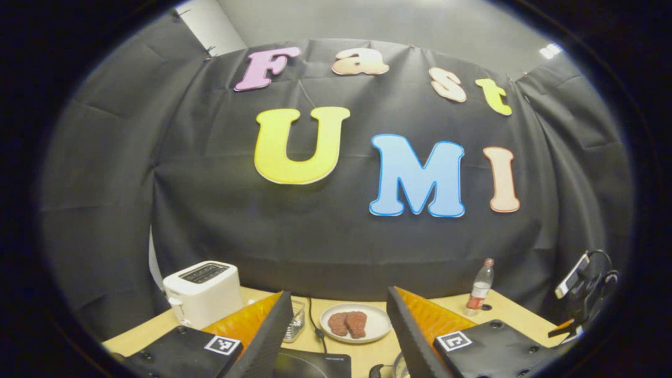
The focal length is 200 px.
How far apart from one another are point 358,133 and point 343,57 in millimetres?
530

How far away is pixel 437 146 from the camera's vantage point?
693 mm

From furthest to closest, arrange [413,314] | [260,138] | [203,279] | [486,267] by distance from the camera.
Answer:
[260,138], [486,267], [203,279], [413,314]

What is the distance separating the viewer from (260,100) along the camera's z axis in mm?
741

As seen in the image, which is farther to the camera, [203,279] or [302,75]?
[302,75]

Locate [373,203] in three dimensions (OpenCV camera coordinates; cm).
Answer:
(12.8, 5.3, 67.0)

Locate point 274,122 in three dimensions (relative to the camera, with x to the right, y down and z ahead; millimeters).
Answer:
(-234, -293, 703)

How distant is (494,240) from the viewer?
609 mm

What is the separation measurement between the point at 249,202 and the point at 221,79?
802mm

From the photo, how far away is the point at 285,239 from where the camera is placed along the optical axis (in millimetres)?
660

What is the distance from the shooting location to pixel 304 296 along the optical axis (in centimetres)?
63.7

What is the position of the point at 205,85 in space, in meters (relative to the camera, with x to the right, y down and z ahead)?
(-0.703, -0.670, 0.780)

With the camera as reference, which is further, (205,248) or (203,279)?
(205,248)

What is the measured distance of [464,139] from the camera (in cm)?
69.6

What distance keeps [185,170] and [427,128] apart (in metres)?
1.017

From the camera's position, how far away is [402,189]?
0.676 metres

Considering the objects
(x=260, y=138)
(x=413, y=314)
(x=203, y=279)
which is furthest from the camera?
(x=260, y=138)

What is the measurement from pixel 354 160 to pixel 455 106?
1.904 ft

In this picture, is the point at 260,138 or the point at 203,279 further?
the point at 260,138

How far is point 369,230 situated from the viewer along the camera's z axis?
65.7 centimetres

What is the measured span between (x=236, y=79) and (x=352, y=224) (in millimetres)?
967

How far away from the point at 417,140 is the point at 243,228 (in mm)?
751

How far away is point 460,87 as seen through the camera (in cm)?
73.8
